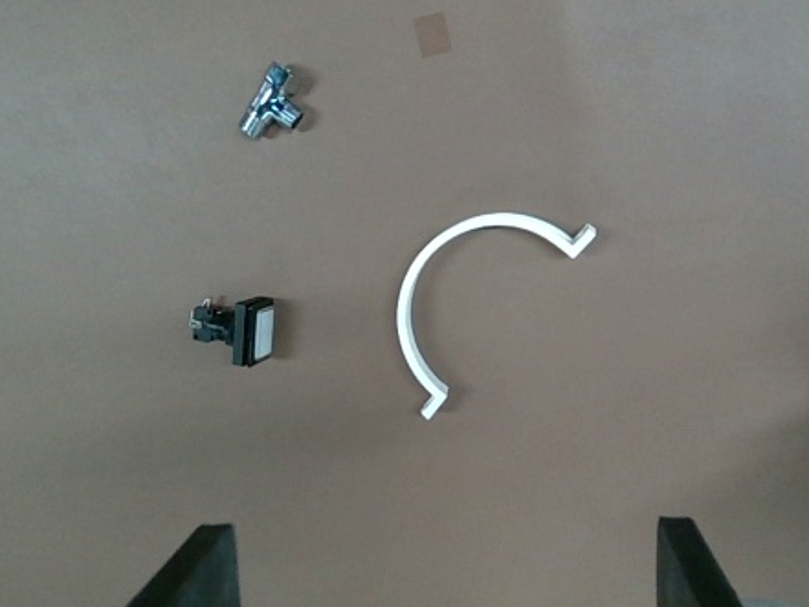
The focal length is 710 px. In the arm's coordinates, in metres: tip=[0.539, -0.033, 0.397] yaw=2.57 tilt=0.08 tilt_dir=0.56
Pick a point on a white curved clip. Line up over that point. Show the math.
White curved clip: at (569, 244)
Where the gripper would land: (500, 262)
Offset right in the picture ≈ 0.053 m
Offset up in the picture ≈ 0.015 m
Picture right, in the arm's axes = (cos(yaw), sin(yaw)) = (cos(2.57), sin(2.57)) = (-0.841, 0.541)
Picture up, in the arm's axes = (-sin(yaw), cos(yaw)) = (-0.541, -0.841)
Move = offset right * picture right + offset up * picture up = 0.053 * (-0.841, 0.541) + 0.015 * (-0.541, -0.841) = (-0.053, 0.016) m
New position = tip + move = (0.539, -0.033) + (-0.053, 0.016) = (0.486, -0.017) m
Length of the move = sqrt((-0.053)^2 + 0.016^2) = 0.055 m
Lined up before the move (within 0.02 m)? 0.055 >= 0.02, so no
